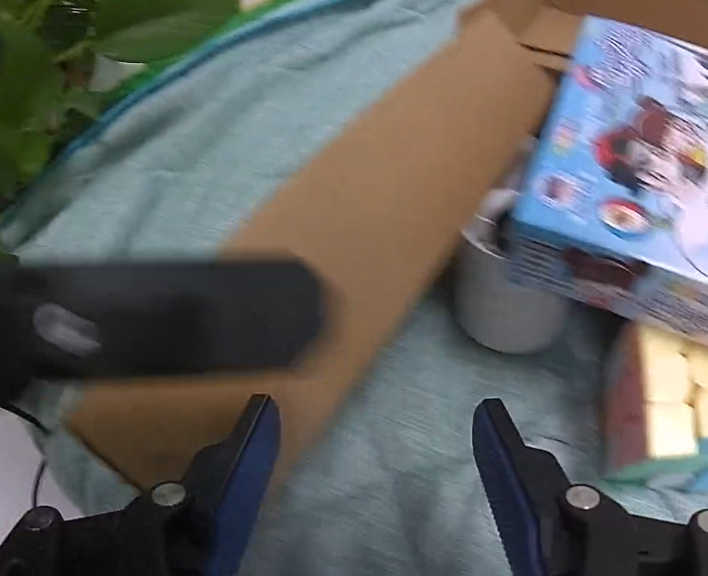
<question>How far does the camera sit from point (112,112)?</question>
<answer>37.0 centimeters</answer>
<question>Would you say point (85,178) sits under 80 centimeters away from the camera? Return a boolean.</question>
<answer>true</answer>
<question>Can you tell if point (146,173) is more than 60 centimeters away from the camera? Return a boolean.</question>
<answer>false</answer>
